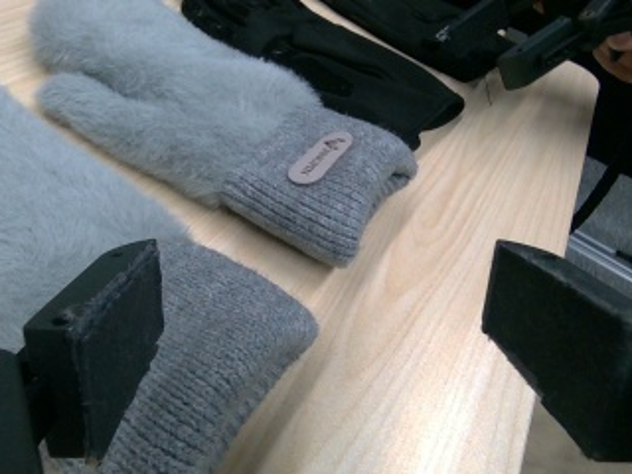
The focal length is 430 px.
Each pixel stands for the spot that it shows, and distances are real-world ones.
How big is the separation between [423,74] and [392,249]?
149 millimetres

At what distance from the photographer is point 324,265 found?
0.191 meters

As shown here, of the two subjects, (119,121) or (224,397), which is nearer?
(224,397)

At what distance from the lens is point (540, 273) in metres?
0.084

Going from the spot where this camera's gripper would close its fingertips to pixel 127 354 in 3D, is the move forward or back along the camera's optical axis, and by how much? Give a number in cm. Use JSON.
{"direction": "back", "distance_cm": 3.7}

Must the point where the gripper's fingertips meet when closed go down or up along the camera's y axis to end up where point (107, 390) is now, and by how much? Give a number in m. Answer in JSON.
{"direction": "down", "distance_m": 0.018}

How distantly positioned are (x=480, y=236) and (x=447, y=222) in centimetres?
1.9

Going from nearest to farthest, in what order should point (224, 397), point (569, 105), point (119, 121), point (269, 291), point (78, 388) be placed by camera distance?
point (78, 388), point (224, 397), point (269, 291), point (119, 121), point (569, 105)

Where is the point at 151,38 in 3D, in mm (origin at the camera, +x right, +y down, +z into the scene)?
(-87, -104, 219)

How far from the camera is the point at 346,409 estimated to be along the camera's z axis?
0.505 feet

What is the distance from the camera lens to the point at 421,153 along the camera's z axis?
26.1 cm

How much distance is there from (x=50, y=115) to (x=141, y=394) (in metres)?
0.165

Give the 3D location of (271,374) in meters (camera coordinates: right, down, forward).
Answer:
(-0.014, 0.043, 0.132)

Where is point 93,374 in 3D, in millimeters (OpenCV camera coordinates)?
(-35, 22, 65)

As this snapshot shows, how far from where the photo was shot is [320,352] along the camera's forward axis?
0.543 ft

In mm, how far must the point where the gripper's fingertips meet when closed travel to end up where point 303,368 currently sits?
62

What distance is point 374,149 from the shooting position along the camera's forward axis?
192 mm

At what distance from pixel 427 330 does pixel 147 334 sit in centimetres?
12.8

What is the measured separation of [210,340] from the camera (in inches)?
4.85

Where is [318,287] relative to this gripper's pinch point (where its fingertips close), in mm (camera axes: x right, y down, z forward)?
(-1, 14, 69)

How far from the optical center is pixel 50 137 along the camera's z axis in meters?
0.172

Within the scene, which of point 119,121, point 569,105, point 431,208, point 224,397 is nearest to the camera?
point 224,397

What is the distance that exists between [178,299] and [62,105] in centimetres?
13.4

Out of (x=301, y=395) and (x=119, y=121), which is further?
(x=119, y=121)

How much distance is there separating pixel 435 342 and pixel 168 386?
0.113 m

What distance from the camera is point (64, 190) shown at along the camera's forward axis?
152 mm
